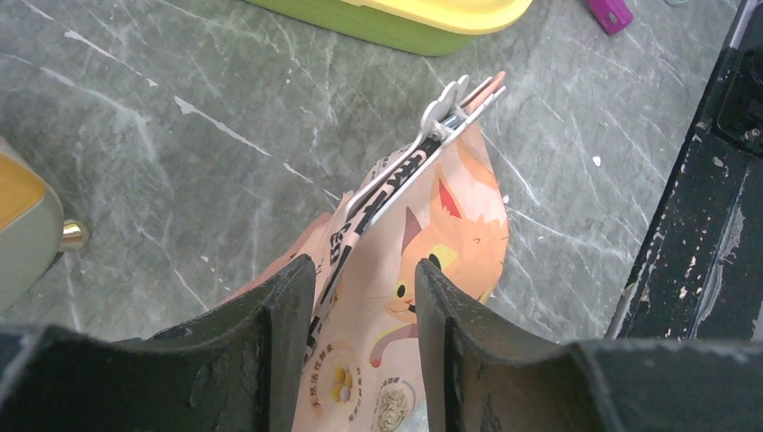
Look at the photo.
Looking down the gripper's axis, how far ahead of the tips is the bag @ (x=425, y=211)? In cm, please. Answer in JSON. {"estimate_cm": 5.9}
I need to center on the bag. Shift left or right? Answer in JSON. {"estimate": "right"}
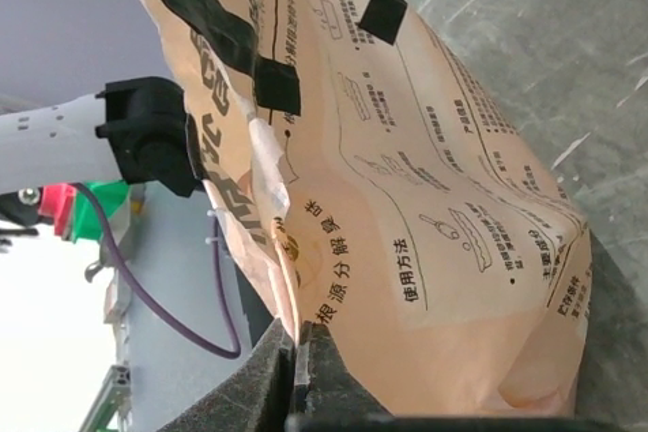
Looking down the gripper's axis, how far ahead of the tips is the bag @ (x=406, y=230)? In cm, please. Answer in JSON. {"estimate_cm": 4.4}
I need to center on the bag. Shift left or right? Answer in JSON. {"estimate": "right"}
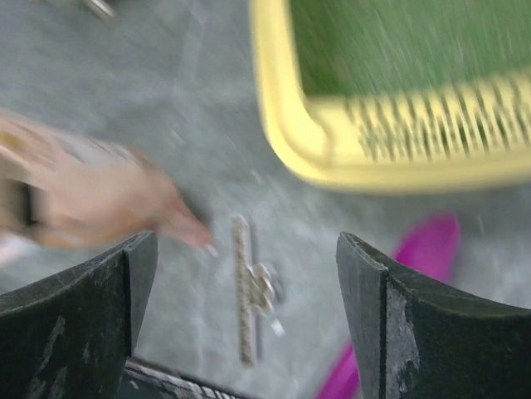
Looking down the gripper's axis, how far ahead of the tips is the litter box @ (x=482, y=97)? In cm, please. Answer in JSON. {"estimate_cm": 15.5}
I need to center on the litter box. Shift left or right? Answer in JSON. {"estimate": "right"}
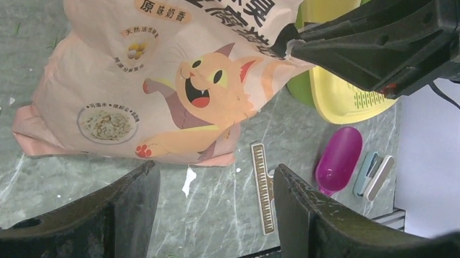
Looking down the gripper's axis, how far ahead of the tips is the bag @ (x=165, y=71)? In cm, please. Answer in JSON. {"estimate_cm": 12.3}
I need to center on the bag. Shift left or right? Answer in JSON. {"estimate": "left"}
